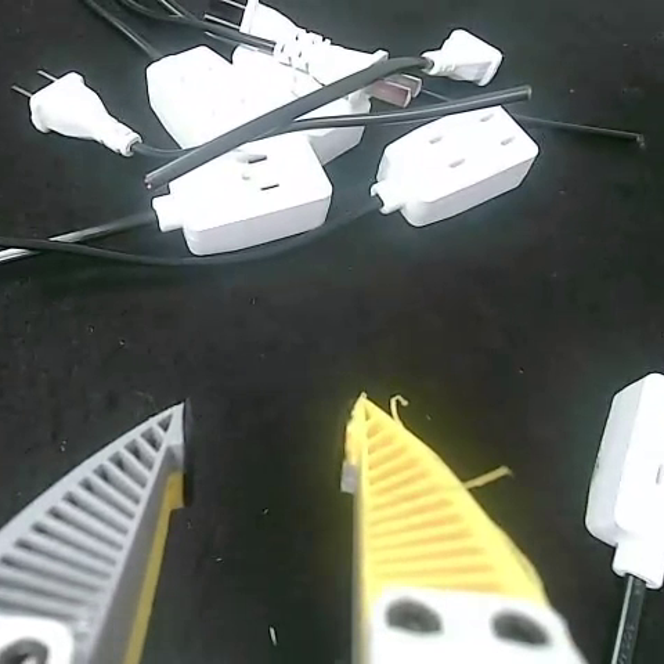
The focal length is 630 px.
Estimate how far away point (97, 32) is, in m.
0.26
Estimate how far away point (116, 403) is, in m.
0.18
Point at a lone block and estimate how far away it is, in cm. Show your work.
Position in the image: (661, 477)
Endpoints: (648, 374), (648, 587)
Span in pixels = 587 - 374 = 213 px
Physical span ~ 5.7 cm
Distance = focal length * physical span / span in pixels = 630 * 5.7 / 213 = 16.9 cm
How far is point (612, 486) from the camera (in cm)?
17.1
